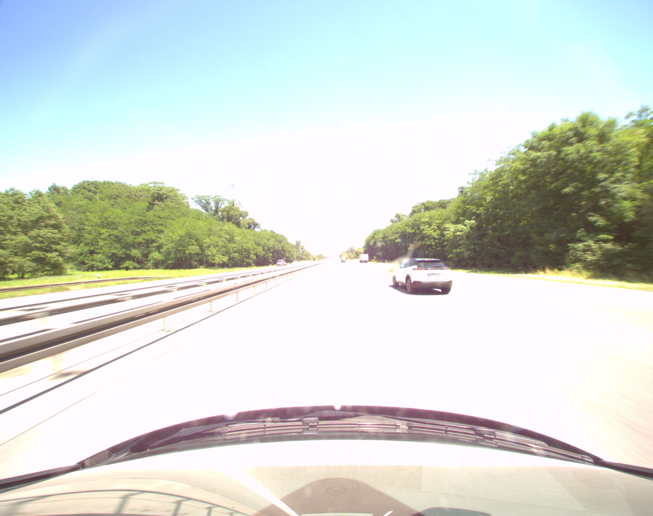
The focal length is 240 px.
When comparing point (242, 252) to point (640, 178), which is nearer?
point (640, 178)

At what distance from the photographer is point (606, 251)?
1708 cm

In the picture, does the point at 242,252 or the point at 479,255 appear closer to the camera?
the point at 479,255

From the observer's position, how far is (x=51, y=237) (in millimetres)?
39094

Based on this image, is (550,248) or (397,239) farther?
(397,239)

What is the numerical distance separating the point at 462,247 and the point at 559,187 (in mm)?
13119

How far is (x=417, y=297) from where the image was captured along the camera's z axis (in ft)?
31.3

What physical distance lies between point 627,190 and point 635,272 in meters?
5.41

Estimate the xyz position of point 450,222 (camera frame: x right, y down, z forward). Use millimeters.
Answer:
(21416, -5966, 43842)

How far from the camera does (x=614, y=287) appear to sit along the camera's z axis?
38.4ft

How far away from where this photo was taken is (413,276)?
10.1 meters

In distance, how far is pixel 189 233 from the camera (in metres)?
58.7

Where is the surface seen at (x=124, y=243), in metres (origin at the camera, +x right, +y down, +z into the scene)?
(-52.19, -3.28, 61.63)

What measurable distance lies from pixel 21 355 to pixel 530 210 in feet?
93.4

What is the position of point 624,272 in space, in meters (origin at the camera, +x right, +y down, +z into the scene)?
(18.69, 0.98, 15.58)

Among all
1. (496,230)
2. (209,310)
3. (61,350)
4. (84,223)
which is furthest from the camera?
(84,223)

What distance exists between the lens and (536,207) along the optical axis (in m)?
21.8

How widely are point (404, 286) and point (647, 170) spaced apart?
909 inches

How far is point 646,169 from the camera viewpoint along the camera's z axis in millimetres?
18553

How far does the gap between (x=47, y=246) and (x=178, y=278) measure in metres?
23.3

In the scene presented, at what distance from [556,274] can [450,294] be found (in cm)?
1511

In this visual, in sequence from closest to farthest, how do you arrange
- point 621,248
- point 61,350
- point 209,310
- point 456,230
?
point 61,350, point 209,310, point 621,248, point 456,230

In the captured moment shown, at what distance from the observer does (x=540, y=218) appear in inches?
827
